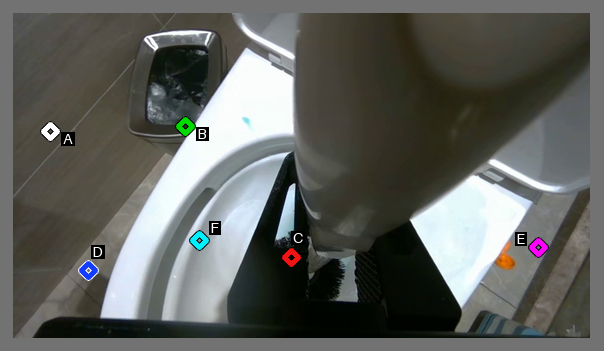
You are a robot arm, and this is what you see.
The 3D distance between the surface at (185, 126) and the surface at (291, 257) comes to 528 millimetres.
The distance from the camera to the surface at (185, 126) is 550 millimetres.
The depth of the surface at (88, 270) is 805 millimetres.
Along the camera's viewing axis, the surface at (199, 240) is 438 millimetres out.
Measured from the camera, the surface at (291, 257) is 79 millimetres away.
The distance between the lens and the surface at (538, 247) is 713 millimetres.
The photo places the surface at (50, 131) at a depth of 558 millimetres.
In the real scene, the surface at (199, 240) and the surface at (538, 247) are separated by 774 millimetres, point to point.
